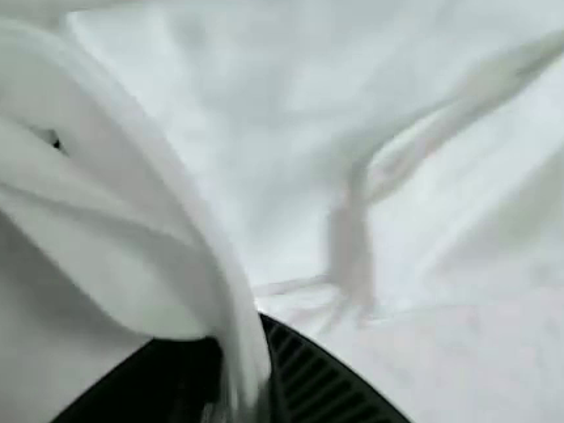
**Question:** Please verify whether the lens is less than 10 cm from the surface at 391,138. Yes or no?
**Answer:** no

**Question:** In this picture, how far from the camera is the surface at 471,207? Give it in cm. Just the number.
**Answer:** 21.5

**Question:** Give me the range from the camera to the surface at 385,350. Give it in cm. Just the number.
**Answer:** 22.5

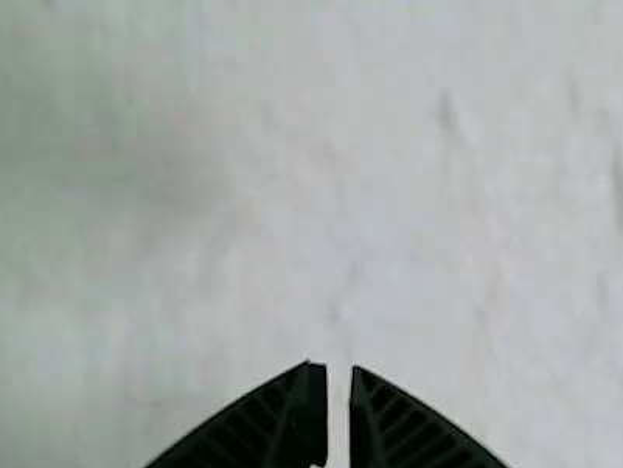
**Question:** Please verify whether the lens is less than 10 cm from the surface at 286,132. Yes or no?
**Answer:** no

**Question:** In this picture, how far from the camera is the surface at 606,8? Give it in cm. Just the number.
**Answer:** 15.1

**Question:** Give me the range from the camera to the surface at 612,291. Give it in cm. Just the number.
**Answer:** 16.4

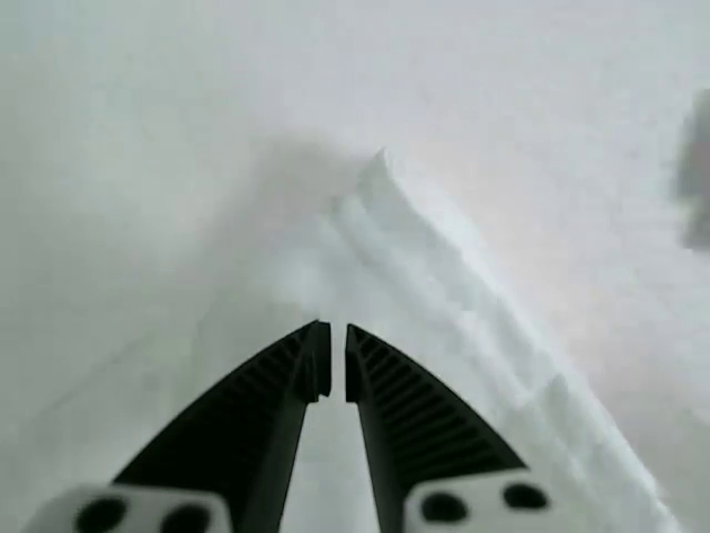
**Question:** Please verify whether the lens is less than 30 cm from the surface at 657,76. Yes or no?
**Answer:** yes

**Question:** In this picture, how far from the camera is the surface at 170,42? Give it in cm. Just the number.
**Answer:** 16.4

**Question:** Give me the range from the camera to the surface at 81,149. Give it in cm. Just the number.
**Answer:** 16.8

